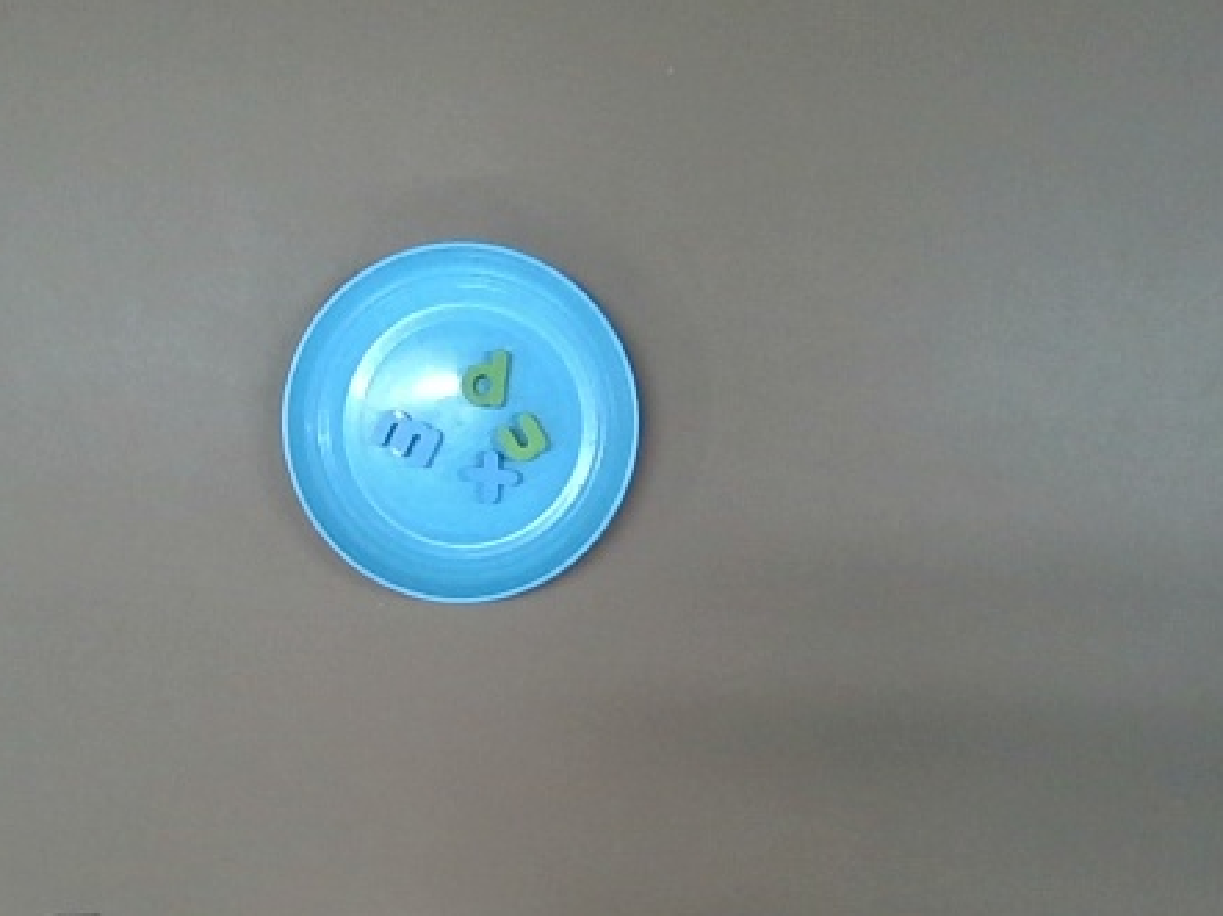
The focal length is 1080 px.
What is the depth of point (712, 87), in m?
0.588
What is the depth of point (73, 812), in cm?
66.3
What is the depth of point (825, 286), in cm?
59.8
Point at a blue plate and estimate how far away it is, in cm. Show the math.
Position in the image: (463, 399)
Edge pixels: (460, 244), (460, 601)
Size in pixels = 601 - 244 = 357 px
Actual size ≈ 19.8 cm
Distance = focal length × actual size / size in pixels = 1080 × 19.8 / 357 = 59.9 cm
